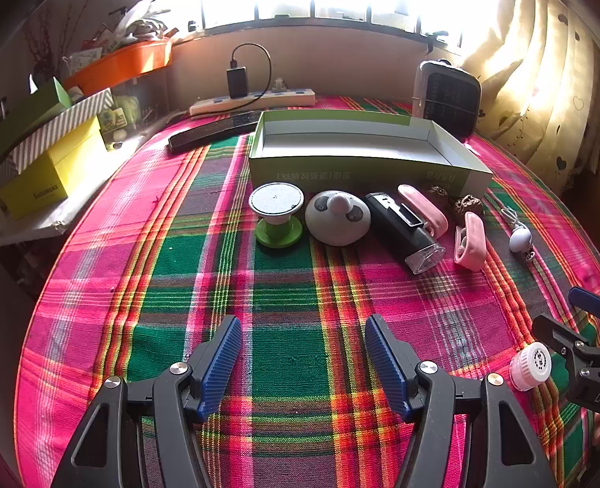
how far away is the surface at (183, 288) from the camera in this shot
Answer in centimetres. about 14.0 centimetres
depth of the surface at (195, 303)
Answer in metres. about 0.133 metres
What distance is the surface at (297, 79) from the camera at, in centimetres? about 51.6 centimetres
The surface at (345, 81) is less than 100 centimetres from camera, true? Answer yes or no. yes
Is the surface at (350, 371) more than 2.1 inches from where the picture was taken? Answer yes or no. yes
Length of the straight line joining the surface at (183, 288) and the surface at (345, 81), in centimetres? about 61.3 centimetres
